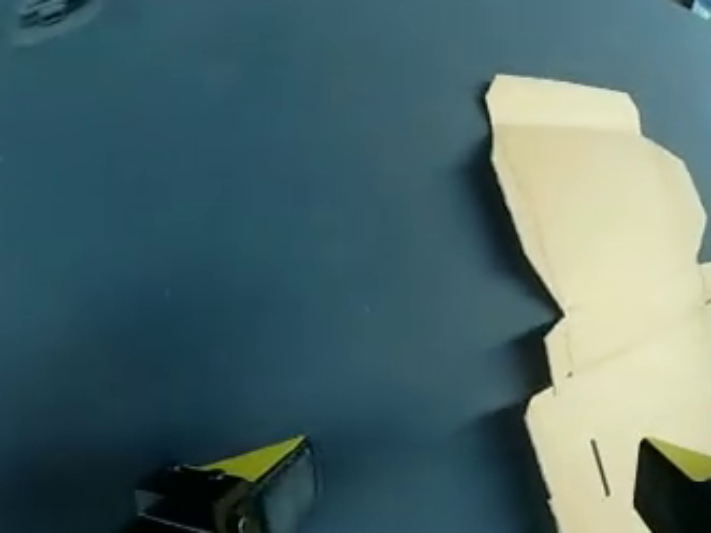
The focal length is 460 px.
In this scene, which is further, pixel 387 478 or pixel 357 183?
pixel 357 183

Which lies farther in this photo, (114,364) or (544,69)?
(544,69)

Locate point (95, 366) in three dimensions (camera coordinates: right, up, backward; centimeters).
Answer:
(-13.0, -4.4, -19.1)

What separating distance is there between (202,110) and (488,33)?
0.780ft

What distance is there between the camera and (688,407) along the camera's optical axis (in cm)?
28.4

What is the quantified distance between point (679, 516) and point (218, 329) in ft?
0.66

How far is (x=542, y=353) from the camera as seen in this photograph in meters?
0.26

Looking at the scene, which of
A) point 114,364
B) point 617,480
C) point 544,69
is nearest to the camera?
point 114,364

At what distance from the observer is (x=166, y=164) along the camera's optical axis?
22.9 centimetres

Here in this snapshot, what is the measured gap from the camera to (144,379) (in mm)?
197

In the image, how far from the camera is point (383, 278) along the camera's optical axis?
0.803 ft

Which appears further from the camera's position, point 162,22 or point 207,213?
point 162,22

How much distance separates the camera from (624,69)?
1.267ft

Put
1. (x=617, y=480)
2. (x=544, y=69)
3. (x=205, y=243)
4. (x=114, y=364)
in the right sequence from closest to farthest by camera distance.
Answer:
(x=114, y=364) < (x=205, y=243) < (x=617, y=480) < (x=544, y=69)

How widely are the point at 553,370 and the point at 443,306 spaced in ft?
0.28

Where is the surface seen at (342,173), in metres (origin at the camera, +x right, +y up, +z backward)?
(-0.009, 0.053, -0.256)

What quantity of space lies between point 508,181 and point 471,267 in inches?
2.80

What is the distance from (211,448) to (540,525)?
19.4cm

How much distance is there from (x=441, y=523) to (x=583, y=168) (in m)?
0.28

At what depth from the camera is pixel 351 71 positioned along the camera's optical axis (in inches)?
10.99

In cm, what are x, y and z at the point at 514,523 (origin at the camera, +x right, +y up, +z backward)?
(8.5, -15.1, -22.2)

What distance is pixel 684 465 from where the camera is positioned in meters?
0.08

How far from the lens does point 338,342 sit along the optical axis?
228 mm
